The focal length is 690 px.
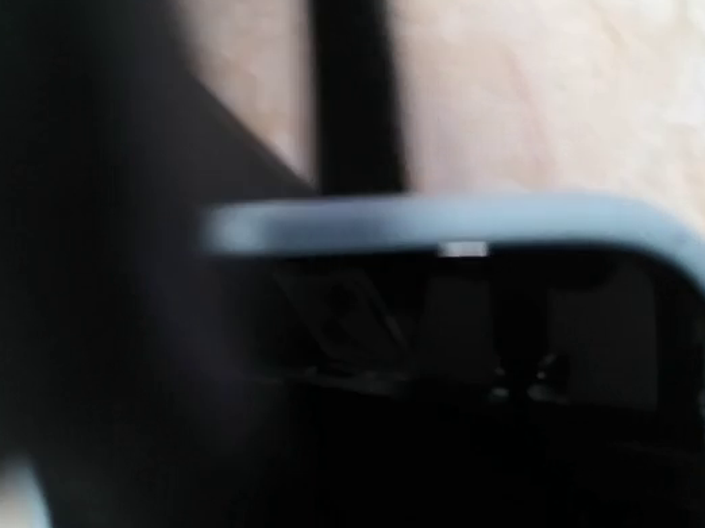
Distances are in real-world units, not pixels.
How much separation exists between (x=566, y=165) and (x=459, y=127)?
0.048 meters

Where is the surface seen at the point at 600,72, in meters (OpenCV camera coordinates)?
(0.110, -0.085, 0.289)

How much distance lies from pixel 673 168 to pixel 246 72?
189 mm

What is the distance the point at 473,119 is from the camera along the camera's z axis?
0.263m

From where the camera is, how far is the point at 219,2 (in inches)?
9.64

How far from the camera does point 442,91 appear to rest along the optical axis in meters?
0.262

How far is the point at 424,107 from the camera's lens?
0.258 meters

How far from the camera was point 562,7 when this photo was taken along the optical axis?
0.961 feet

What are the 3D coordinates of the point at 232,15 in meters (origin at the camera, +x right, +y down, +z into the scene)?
(-0.044, -0.092, 0.245)

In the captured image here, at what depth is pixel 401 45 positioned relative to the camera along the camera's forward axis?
0.262 meters

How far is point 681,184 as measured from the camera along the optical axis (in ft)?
0.941

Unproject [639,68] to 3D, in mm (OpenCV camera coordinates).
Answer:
(133, -91, 298)

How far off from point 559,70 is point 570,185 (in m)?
0.053

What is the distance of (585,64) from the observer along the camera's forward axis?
0.945 ft

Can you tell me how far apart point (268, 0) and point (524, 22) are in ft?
0.369

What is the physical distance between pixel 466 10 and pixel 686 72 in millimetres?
119

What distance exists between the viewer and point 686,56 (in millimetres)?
310

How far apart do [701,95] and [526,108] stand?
10.6 cm
